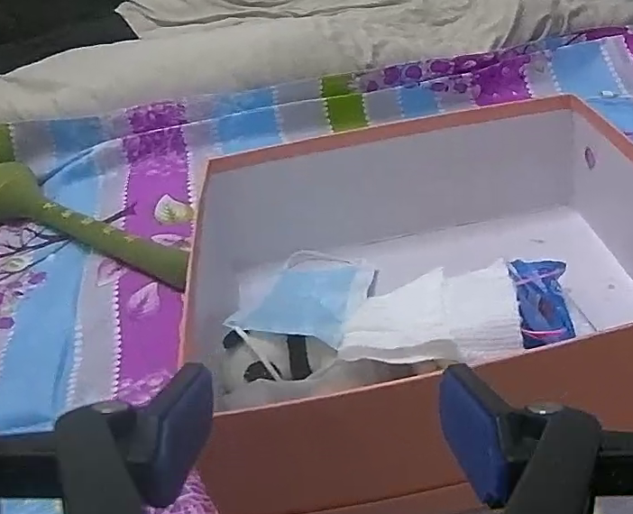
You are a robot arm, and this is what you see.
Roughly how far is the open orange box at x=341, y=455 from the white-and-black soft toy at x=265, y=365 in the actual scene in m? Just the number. 0.118
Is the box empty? No, there are several things inside it.
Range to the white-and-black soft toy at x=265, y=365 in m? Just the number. 0.437
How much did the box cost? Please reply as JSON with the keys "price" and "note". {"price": null, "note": "The photo doesn't show what the box cost."}
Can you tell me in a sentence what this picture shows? An open box holding a face mask, white tissue-like sheets, a blue packet and a black-and-white item sits on a colorful patterned cloth, with a green object to its left and two gripper fingers in front.
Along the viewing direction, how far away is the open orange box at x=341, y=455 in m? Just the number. 0.333
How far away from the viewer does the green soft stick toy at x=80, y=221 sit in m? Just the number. 0.697
